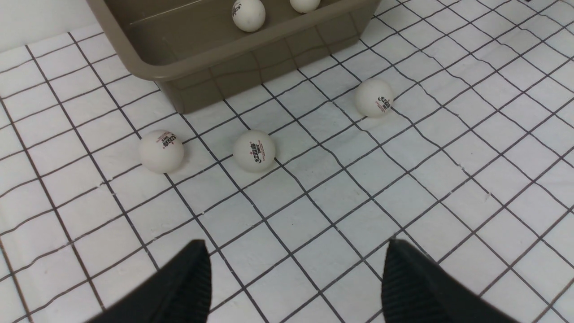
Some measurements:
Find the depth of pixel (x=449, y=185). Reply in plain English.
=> It's 39.6 cm away.
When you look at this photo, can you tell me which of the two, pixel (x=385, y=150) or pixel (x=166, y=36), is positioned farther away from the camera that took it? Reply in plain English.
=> Pixel (x=166, y=36) is further away.
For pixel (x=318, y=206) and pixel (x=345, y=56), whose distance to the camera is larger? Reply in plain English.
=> I'd go with pixel (x=345, y=56).
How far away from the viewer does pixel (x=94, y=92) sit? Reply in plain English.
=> It's 43.9 cm away.
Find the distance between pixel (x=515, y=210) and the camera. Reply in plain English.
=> Pixel (x=515, y=210) sits about 38.5 cm away.
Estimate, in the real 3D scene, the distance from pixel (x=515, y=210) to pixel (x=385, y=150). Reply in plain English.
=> Just about 13.2 cm.
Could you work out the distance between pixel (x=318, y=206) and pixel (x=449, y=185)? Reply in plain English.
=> Around 13.2 cm, point to point.
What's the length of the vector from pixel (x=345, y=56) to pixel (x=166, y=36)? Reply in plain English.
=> Just about 21.9 cm.
